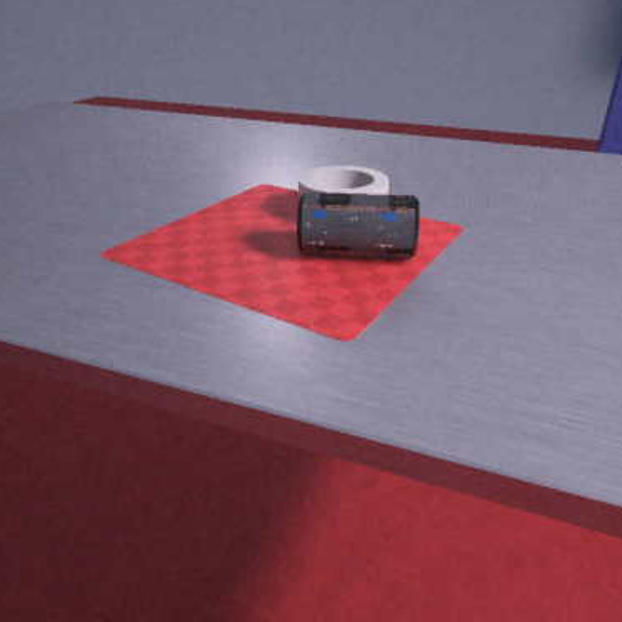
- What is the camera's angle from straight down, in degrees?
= 58
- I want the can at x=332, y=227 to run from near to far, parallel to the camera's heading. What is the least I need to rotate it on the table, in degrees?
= 83
